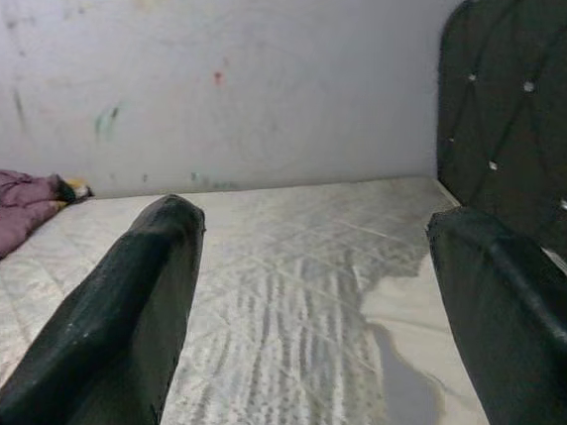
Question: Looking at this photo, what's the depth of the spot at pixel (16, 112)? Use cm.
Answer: 145.7 cm

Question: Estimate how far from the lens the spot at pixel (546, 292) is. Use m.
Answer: 0.065 m

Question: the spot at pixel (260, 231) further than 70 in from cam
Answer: no

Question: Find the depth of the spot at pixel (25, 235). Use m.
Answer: 1.230 m

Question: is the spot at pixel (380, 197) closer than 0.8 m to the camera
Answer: no

